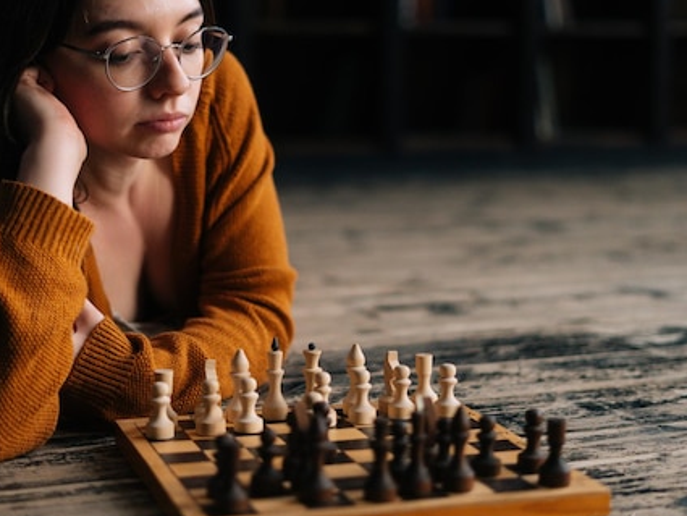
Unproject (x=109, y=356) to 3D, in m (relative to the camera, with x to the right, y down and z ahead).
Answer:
(-0.28, 0.12, 1.47)

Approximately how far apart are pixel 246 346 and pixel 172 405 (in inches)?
6.6

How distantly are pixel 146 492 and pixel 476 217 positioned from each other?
2.52 m

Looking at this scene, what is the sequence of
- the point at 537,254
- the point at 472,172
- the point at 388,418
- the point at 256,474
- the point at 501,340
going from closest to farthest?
1. the point at 256,474
2. the point at 388,418
3. the point at 501,340
4. the point at 537,254
5. the point at 472,172

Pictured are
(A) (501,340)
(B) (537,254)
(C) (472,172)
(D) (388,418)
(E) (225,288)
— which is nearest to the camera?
(D) (388,418)

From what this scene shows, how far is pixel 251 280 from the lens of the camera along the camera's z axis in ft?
5.62

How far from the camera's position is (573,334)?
2149 mm

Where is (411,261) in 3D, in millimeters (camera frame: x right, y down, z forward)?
(163, 8, 2947)

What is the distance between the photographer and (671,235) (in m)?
3.39

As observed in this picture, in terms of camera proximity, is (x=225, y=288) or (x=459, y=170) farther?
(x=459, y=170)

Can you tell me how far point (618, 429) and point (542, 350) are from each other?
468 millimetres

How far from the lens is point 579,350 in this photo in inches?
79.8

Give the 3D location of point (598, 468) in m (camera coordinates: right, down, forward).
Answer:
(0.29, 0.24, 1.40)

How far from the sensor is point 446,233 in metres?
3.39

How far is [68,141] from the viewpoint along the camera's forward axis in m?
1.46

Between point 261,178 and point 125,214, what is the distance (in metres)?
0.20

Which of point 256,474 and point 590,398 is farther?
point 590,398

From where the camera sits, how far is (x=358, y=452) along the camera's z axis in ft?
4.31

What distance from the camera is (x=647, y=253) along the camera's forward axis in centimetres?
308

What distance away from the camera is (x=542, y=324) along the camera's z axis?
2.24m

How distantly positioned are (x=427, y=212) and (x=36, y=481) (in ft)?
8.43

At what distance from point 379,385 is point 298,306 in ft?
2.07
